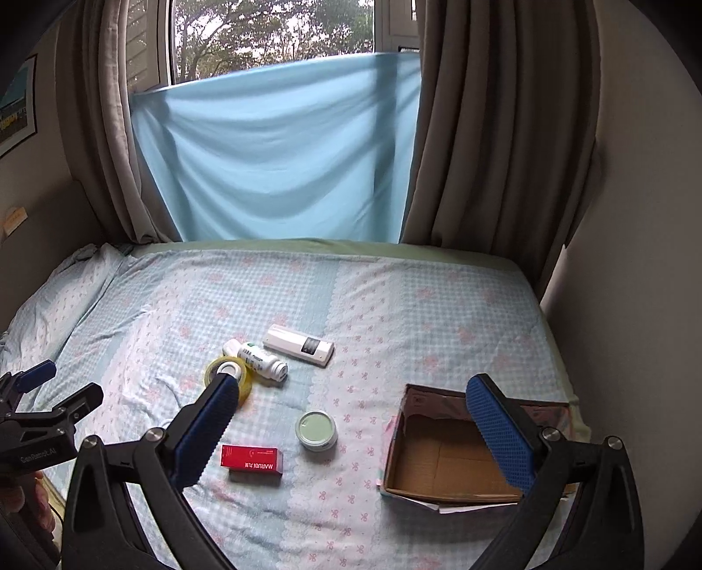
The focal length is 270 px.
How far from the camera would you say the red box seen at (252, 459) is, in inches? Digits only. 14.6
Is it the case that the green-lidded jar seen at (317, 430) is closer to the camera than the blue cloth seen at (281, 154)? yes
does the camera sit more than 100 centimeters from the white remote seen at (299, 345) no
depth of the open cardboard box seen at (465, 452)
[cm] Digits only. 39.7
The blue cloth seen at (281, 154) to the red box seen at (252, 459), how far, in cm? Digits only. 96.6
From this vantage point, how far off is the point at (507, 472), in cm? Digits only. 6.9
